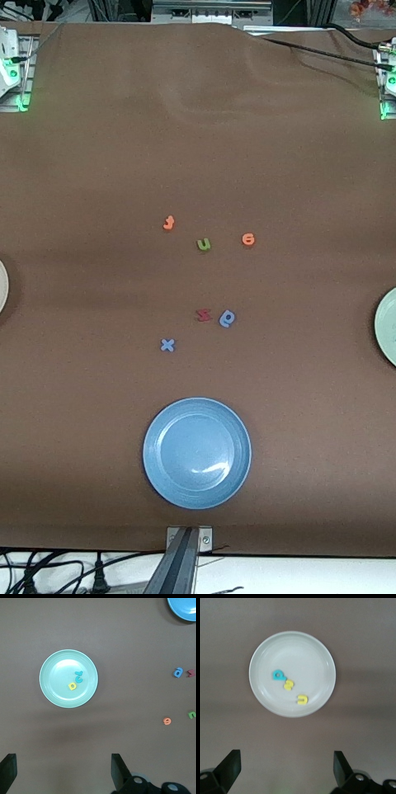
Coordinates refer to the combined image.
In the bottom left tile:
**TCP to the green plate at 57,665, side/vertical/depth components, in inches? A rough figure will do.**
Left: 2in / up: 5in / forward: 16in

